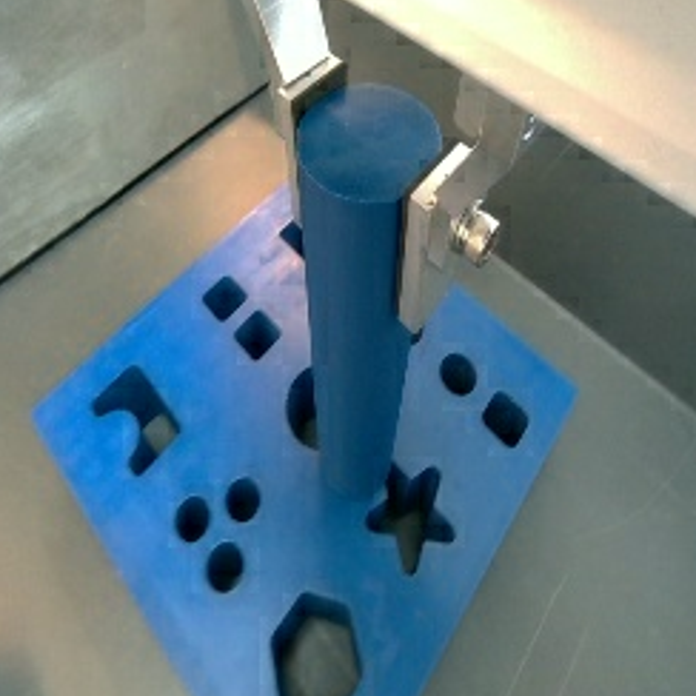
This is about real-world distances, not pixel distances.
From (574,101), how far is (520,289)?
31.0 cm

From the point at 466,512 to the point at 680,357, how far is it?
19.7 centimetres

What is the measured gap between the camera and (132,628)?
0.821 feet

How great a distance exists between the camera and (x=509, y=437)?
10.93 inches

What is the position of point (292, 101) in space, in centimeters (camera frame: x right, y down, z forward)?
(-1.5, -5.1, 12.1)

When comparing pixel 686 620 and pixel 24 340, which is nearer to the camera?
pixel 686 620

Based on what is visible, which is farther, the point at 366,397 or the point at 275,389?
the point at 275,389

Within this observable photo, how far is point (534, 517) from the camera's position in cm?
28.5

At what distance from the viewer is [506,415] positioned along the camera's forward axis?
0.894 ft

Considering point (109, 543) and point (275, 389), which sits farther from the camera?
point (275, 389)

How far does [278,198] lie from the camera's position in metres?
0.329

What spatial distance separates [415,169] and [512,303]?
10.65 inches

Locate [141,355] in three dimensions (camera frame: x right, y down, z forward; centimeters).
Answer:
(-12.6, 0.3, 26.9)

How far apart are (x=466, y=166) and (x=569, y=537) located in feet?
0.778

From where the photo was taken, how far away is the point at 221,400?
0.845 feet

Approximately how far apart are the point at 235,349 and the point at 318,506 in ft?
0.297

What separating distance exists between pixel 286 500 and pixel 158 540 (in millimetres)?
66

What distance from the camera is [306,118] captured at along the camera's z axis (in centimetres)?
12.2

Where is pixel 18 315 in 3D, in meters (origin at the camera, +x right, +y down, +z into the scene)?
(-0.256, -0.019, 0.339)

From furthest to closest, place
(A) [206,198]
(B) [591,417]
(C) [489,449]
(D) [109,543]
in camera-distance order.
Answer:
(A) [206,198], (B) [591,417], (C) [489,449], (D) [109,543]

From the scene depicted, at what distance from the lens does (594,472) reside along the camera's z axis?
299 millimetres

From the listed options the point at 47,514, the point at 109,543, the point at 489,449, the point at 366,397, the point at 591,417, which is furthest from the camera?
the point at 591,417

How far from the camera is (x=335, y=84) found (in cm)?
12.9
